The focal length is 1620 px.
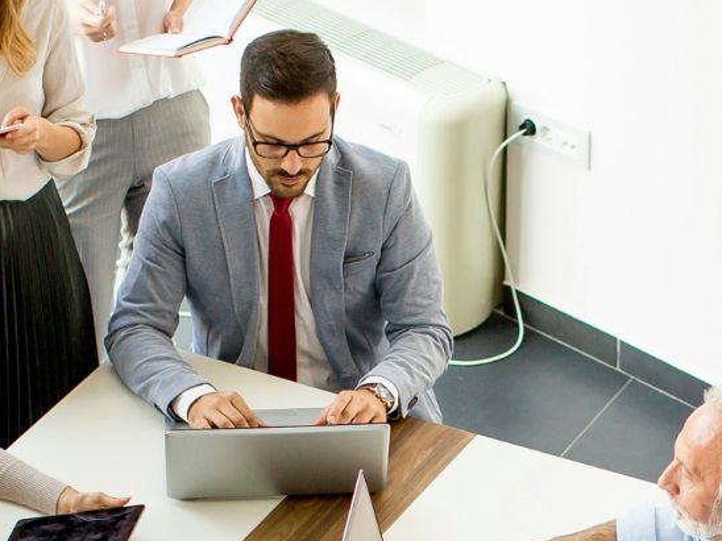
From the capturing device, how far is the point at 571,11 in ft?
14.4

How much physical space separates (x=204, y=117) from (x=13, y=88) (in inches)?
31.0

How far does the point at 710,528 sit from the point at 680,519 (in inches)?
2.6

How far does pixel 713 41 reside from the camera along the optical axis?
407cm

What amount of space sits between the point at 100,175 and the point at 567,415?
4.94ft

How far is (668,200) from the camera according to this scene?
4.33 m

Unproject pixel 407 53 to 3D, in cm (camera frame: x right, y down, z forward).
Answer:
(14, -64, 475)

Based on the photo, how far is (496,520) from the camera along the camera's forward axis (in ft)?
9.09

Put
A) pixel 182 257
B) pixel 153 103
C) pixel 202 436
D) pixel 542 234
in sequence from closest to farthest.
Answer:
pixel 202 436 < pixel 182 257 < pixel 153 103 < pixel 542 234

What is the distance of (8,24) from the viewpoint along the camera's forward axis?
315 cm

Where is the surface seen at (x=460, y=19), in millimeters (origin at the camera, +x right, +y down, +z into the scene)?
(286, -726, 4686)

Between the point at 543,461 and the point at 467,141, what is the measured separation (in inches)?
71.2

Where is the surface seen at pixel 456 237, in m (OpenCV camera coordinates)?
(0.28, -0.10, 4.73)

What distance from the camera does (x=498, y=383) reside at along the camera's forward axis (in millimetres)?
4642

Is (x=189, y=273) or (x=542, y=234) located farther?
(x=542, y=234)

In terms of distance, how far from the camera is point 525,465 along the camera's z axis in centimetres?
292

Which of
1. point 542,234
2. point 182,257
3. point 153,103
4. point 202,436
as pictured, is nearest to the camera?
point 202,436

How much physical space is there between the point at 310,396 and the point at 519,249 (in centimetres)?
186

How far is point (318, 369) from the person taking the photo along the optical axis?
130 inches

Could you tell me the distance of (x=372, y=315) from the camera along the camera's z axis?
3.29 m

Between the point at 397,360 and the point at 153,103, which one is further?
the point at 153,103

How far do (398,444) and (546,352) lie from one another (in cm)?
188
